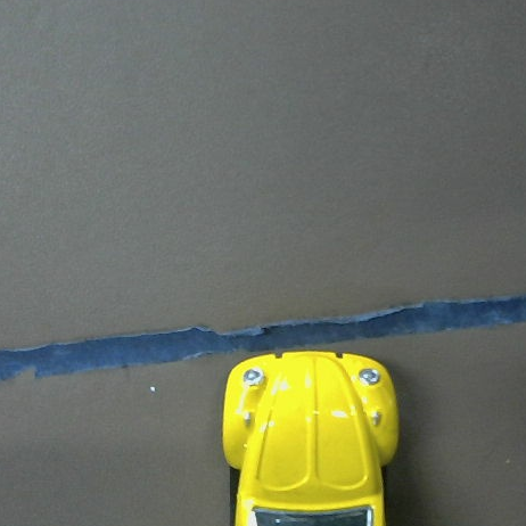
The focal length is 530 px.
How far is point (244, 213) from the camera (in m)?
0.157
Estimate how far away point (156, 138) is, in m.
0.155
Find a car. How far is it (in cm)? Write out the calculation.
Position in the image: (311, 417)
Edges: (223, 446), (396, 446)
Size in the image = 396 - 223 = 173 px
Physical size ≈ 4.7 cm
Distance = focal length * physical size / size in the image = 530 * 4.7 / 173 = 14.4 cm
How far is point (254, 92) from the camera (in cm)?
15.5
